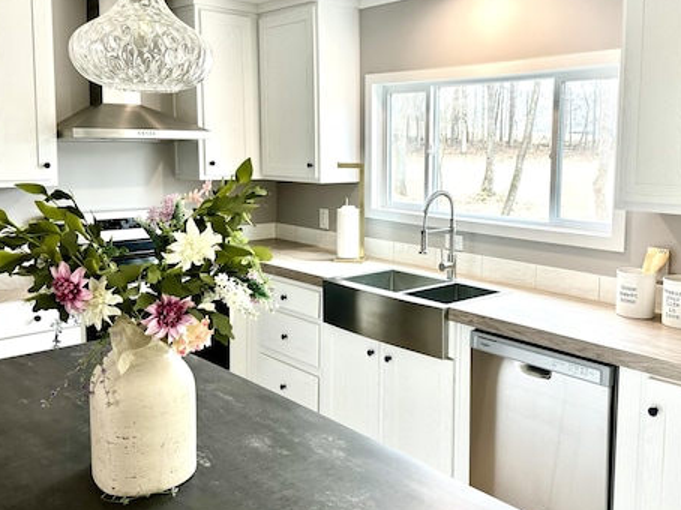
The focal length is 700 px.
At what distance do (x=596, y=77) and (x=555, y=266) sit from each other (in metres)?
0.83

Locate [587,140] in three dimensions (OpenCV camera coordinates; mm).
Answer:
(1055, -490, 2900)

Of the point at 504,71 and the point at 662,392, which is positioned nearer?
the point at 662,392

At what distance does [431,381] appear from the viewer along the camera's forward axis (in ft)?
9.08

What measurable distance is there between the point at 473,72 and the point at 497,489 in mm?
1841

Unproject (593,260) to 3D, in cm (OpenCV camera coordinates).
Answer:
(106, 2, 287)

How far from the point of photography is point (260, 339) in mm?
3801

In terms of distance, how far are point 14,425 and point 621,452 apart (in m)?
1.73

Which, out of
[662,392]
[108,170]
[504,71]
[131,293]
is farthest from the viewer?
[108,170]

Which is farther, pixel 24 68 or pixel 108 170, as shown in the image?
pixel 108 170

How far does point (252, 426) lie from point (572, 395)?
115cm

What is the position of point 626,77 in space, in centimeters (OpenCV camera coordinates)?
(99, -62, 234)

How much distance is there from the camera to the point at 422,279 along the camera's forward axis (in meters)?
3.39

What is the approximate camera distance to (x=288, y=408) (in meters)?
1.78

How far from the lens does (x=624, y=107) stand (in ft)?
7.70

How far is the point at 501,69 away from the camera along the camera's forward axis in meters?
3.10

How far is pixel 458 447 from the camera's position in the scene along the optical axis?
2695 mm

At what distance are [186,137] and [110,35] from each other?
210 cm

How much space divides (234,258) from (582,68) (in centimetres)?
209

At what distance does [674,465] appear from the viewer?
6.69 ft

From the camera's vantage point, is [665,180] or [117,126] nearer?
[665,180]

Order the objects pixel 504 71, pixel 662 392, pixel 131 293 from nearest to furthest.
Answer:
pixel 131 293
pixel 662 392
pixel 504 71

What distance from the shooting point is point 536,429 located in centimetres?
242
